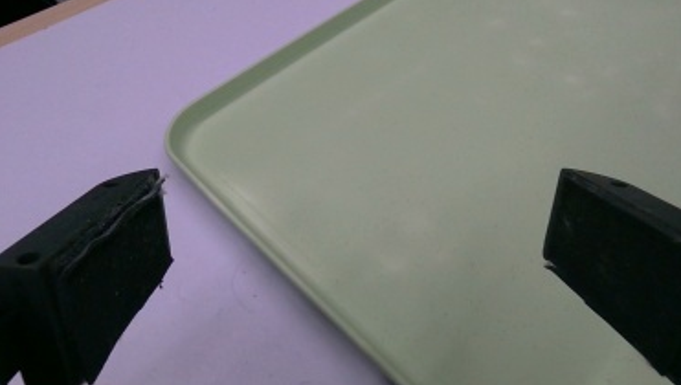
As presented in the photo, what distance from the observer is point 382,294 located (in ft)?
0.559

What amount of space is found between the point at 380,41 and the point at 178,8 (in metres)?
0.196

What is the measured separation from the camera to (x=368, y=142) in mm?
225

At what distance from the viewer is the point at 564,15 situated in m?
0.286

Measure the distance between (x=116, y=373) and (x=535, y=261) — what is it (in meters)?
0.181

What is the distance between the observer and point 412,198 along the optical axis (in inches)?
7.85

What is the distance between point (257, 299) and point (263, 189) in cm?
6.0

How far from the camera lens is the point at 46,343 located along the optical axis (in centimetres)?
5.9

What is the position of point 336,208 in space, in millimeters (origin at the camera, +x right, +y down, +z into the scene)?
(-2, 8, 199)

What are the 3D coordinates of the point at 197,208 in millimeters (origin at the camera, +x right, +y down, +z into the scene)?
(-76, 8, 210)

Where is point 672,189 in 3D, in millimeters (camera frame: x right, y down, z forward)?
(156, -1, 190)

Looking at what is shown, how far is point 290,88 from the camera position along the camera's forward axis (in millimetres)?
260

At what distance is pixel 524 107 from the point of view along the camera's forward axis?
0.232 metres

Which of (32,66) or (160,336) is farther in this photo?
(32,66)

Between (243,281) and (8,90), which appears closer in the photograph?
(243,281)

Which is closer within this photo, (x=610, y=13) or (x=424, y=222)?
(x=424, y=222)

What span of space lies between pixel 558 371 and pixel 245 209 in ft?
0.495

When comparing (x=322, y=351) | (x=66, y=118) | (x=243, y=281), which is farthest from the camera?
(x=66, y=118)

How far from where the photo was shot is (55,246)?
61mm

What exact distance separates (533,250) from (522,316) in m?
0.032

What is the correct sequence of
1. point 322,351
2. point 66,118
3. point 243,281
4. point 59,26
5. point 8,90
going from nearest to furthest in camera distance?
point 322,351 → point 243,281 → point 66,118 → point 8,90 → point 59,26

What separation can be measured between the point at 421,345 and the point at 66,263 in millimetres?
131

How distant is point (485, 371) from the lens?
0.150 metres
